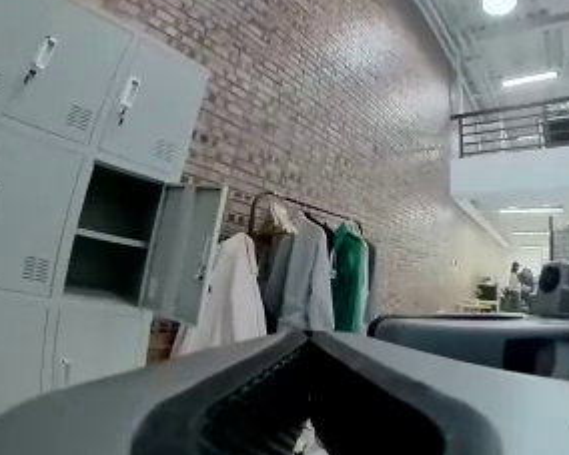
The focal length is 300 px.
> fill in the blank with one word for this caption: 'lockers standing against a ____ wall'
brick
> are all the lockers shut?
no, one of them is open.
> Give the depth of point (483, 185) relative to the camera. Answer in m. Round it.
4.0 m
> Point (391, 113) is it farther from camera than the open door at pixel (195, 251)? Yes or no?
Yes
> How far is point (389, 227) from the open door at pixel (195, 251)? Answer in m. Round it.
2.4 m
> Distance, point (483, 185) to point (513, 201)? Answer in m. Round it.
0.7 m
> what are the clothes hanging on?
a metal clothes rack
